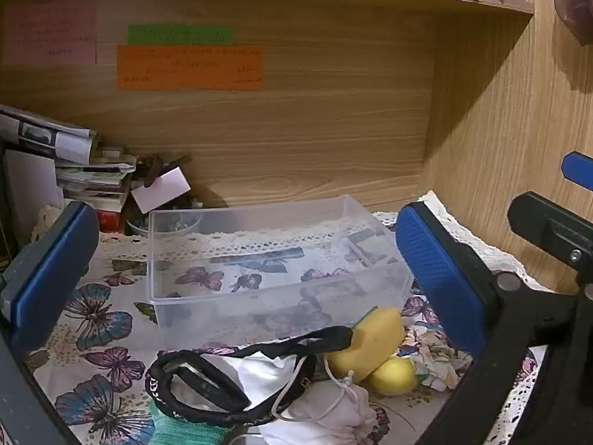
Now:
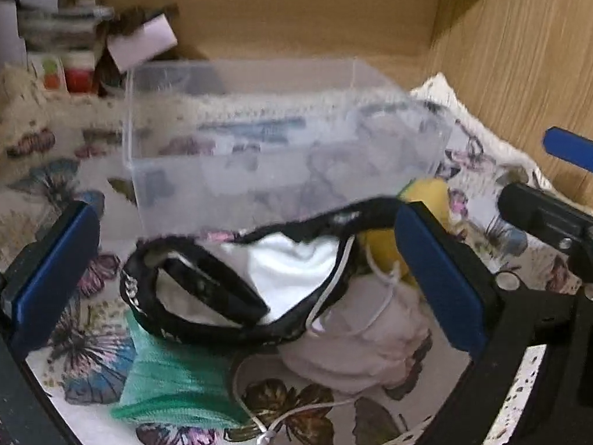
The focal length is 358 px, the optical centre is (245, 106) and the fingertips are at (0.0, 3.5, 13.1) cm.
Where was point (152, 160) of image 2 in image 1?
[170, 288]
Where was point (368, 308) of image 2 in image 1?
[324, 403]
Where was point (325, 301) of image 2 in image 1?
[284, 397]
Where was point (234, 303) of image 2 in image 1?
[226, 398]
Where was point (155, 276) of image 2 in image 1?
[170, 379]
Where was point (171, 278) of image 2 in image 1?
[182, 380]
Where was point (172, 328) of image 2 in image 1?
[181, 412]
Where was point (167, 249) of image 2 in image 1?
[180, 360]
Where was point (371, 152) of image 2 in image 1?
[359, 274]
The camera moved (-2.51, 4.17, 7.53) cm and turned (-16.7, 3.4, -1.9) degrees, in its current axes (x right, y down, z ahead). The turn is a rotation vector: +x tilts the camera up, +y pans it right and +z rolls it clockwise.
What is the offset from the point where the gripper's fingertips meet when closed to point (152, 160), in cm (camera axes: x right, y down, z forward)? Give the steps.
Match in image 1: (170, 288)
Lens distortion: too large to triangulate
Estimated depth ≈ 21.0 cm
Right of the camera ≈ -5.6 cm
Down from the camera ≈ 3.3 cm
From the fingertips = (right, down, depth) - fingertips = (-5.6, 3.3, 21.0) - (0.0, 3.5, 13.1) = (-5.6, -0.2, 7.9) cm
If I closed now, would that point be between the fingertips? no
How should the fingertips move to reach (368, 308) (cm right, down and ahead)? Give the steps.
Match in image 1: (324, 403)
Lens distortion: noticeable, but triangulation still works here
Without the rotation = (324, 403) rotated by (16.7, -3.4, 1.9) degrees = (284, 258)
Shift in x = 284 - 368 = -84 px
Pixels from centre = 284 - 245 = 39 px
Depth = (focal length × move right - pixels from centre × move ahead) / shift = (358 × (-2.51) - 39 × 7.53) / (-84) = (-898.58 - 293.67) / (-84) = -1192.25 / (-84) = 14.2 cm
Right of the camera ≈ 5.9 cm
Down from the camera ≈ 9.6 cm
From the fingertips = (right, down, depth) - fingertips = (5.9, 9.6, 14.2) - (0.0, 3.5, 13.1) = (5.9, 6.1, 1.1) cm
If I closed now, would that point be between the fingertips? no
